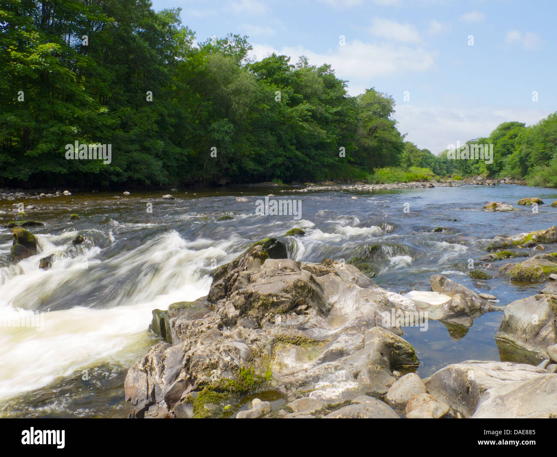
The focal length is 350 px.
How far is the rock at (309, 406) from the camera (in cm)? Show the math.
Endpoints: (287, 405), (326, 405)
Physical span ≈ 36.7 cm
Span in pixels = 326 − 287 = 39 px
Depth = focal length × physical span / span in pixels = 350 × 36.7 / 39 = 329.4 cm
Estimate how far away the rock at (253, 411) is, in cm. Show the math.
Endpoints: (236, 418), (269, 402)
Physical span ≈ 35.0 cm
Span in pixels = √((269 − 236)² + (418 − 402)²) = 37 px
Depth = focal length × physical span / span in pixels = 350 × 35.0 / 37 = 331.1 cm
